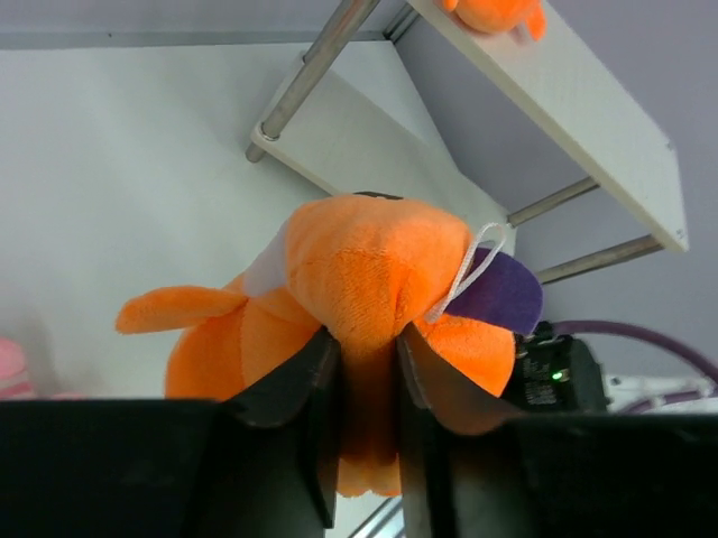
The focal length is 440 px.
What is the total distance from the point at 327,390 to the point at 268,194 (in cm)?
57.5

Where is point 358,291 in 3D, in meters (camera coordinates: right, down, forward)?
(-0.002, 0.006, 0.124)

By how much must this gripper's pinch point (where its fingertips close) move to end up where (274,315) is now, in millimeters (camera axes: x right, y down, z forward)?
(-32, -3, 2)

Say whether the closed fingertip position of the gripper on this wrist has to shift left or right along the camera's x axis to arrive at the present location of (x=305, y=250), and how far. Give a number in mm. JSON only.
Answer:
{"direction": "left", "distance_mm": 19}

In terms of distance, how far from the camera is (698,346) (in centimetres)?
77.0

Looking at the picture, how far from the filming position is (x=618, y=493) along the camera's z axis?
1.16 inches

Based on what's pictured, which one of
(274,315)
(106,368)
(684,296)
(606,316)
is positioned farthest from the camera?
(606,316)

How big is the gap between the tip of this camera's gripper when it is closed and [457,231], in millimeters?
47

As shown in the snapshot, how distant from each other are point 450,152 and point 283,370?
0.938 metres

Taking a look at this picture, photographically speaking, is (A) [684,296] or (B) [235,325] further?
(A) [684,296]

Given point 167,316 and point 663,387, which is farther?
point 663,387

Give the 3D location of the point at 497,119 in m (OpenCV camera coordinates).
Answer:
(0.263, -0.299, 0.866)

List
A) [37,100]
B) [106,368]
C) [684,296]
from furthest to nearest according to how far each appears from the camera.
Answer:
[684,296]
[37,100]
[106,368]

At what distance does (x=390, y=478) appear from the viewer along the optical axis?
122mm

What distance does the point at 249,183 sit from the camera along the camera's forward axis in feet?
2.036

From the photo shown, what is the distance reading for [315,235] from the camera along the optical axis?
0.461 ft

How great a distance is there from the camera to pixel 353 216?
0.144 meters

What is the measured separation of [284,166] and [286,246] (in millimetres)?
542

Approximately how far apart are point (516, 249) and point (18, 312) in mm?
837

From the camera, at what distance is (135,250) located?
0.508 m

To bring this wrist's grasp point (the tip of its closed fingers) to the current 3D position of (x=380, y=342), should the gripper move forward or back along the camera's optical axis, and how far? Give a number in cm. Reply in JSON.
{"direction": "back", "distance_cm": 2.8}

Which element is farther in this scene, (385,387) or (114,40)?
(114,40)

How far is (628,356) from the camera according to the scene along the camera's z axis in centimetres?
85.4

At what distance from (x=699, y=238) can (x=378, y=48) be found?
26.49 inches

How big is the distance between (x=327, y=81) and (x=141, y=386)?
19.78 inches

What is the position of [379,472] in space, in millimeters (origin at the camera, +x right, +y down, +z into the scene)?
(4, 56, 121)

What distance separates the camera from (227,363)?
161 millimetres
